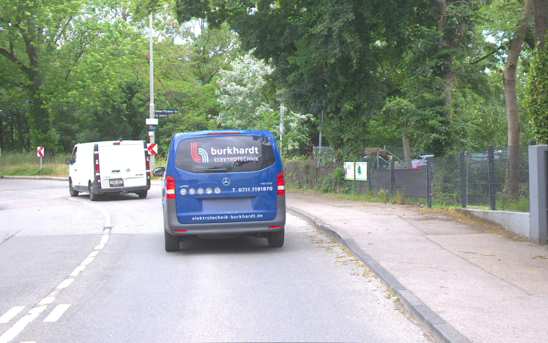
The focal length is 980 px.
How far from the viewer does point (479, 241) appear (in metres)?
14.5

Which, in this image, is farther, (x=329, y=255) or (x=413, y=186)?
(x=413, y=186)

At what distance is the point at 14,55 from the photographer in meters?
54.7

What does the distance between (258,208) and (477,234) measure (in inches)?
146

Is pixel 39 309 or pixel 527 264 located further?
pixel 527 264

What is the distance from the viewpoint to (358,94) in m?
27.9

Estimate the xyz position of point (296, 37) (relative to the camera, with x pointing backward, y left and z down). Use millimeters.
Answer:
(-28822, -727, -3819)

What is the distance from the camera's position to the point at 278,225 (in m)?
14.1

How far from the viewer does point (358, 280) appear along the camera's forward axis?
446 inches

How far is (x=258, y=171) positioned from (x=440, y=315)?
5.75 metres

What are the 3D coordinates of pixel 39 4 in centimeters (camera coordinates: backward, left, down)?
(-4937, 1173, -820)

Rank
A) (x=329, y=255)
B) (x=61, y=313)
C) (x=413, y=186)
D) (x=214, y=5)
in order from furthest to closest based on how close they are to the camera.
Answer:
(x=214, y=5)
(x=413, y=186)
(x=329, y=255)
(x=61, y=313)

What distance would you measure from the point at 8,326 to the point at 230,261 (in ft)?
17.5

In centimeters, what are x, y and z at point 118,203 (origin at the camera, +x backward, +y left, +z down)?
(-2832, 445, 102)

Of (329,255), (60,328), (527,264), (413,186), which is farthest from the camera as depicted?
(413,186)

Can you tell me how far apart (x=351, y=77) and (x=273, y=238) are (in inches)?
497

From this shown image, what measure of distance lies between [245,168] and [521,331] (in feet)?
22.7

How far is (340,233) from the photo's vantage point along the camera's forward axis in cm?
1625

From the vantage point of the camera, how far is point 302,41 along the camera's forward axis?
3102 centimetres

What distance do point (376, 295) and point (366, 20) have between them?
659 inches

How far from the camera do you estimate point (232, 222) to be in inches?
555

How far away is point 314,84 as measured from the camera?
92.4 feet

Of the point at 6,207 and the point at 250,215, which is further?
the point at 6,207
